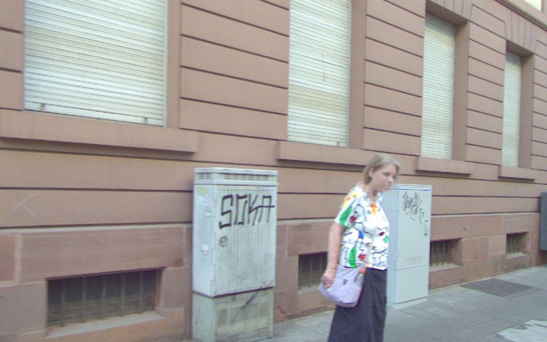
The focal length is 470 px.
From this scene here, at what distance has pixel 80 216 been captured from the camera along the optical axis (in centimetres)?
352

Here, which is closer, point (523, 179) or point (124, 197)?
point (124, 197)

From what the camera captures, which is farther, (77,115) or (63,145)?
(77,115)

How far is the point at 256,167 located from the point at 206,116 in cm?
65

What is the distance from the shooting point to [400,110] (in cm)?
661

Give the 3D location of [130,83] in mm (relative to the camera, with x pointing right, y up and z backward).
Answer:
(-1271, 748, -4108)

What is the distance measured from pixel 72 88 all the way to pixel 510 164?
773cm

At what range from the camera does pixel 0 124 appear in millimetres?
3108

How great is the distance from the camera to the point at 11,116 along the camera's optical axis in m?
3.14

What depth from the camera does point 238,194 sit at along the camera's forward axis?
4.11 meters

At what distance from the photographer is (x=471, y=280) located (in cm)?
779

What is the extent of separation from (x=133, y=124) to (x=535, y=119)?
341 inches

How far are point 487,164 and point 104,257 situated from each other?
690cm

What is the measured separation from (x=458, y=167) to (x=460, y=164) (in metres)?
0.08

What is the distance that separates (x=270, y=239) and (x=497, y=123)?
5.86m

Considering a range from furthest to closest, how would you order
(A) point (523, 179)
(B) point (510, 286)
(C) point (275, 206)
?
(A) point (523, 179), (B) point (510, 286), (C) point (275, 206)

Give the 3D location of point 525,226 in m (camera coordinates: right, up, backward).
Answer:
(4.68, -1.02, -9.36)

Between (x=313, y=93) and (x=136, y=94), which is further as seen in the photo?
(x=313, y=93)

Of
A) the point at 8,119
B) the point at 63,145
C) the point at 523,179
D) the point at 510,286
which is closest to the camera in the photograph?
the point at 8,119

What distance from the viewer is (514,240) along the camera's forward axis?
937cm

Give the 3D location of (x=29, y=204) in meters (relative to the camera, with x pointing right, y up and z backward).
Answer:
(-1.78, -0.23, -3.24)

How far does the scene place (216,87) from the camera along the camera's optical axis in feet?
14.7

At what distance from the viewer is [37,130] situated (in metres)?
3.26
